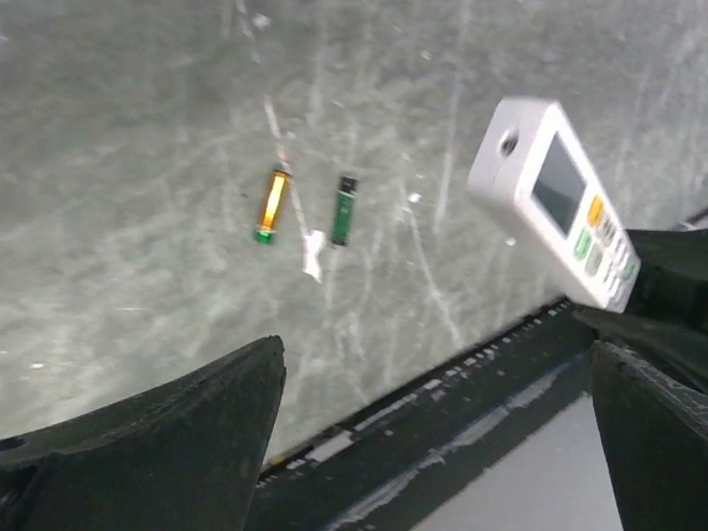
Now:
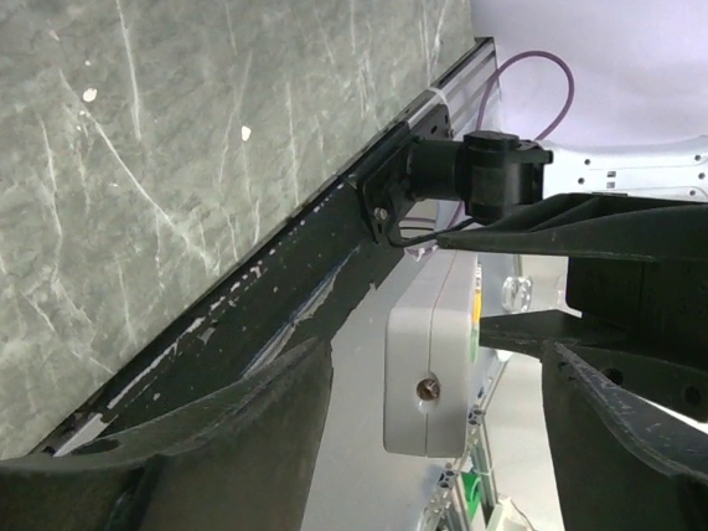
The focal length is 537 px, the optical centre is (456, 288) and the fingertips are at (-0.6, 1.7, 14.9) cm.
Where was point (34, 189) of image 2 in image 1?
[362, 256]
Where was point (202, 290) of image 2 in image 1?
[445, 358]
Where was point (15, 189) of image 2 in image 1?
[353, 254]
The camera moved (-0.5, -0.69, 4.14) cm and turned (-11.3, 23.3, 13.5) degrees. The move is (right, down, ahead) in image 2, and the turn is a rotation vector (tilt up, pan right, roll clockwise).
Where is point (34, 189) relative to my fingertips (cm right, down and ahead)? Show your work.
In image 1: (362, 256)
Lens distortion: too large to triangulate
Depth ≈ 25.4 cm
Right of the camera ≈ -20.3 cm
Down from the camera ≈ -4.8 cm
Offset = (right, down, depth) − fingertips = (-20.3, -4.8, 25.4) − (-0.6, 1.7, 14.9) = (-19.7, -6.5, 10.5) cm
If I closed now, would that point be between the fingertips? no
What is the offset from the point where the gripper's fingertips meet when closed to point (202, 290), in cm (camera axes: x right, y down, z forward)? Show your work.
In image 1: (445, 358)
Lens distortion: small, but the shift is too small to rely on once the turn is undone
Depth ≈ 35.5 cm
Right of the camera = (x − centre x) × depth / focal length = (202 − 456) × 35.5 / 537 = -16.8 cm
Down from the camera = (y − centre y) × depth / focal length = (290 − 288) × 35.5 / 537 = 0.1 cm
Offset = (right, down, depth) − fingertips = (-16.8, 0.1, 35.5) − (-0.6, 1.7, 14.9) = (-16.2, -1.6, 20.6) cm
If I closed now, would that point be between the fingertips? no
